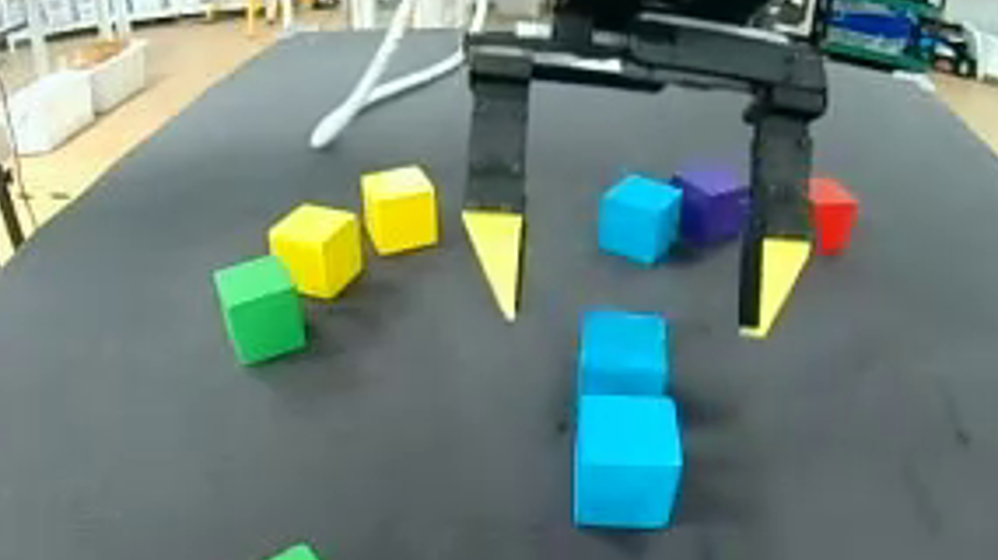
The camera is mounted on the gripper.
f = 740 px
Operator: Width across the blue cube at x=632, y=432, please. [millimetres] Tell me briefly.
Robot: Probably around 31 millimeters.
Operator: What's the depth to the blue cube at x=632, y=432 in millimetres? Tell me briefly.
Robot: Depth: 224 millimeters.
